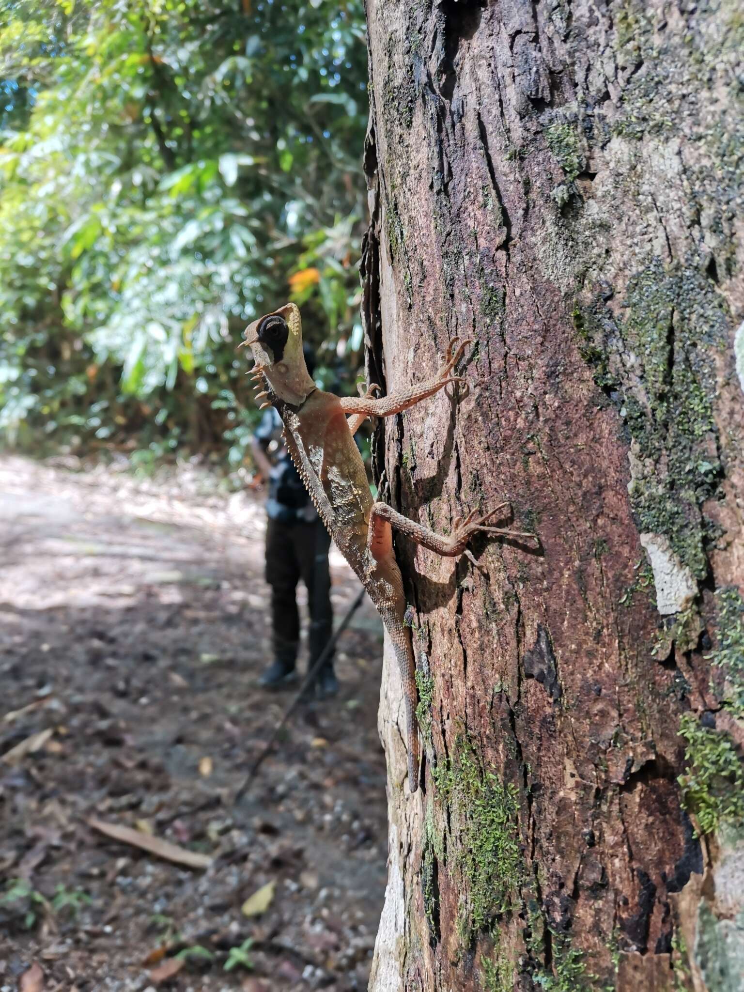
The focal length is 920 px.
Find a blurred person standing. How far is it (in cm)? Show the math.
Pixel: (293, 559)
Edge pixels: (304, 347), (319, 695)
Size in pixels = sqrt((319 - 304)^2 + (695 - 347)^2) = 348 px
True size: about 155.0 cm
Depth = focal length * true size / size in pixels = 920 * 155.0 / 348 = 409.8 cm
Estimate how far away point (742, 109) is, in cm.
113.8
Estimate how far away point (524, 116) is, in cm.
126.1
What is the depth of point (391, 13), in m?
1.407
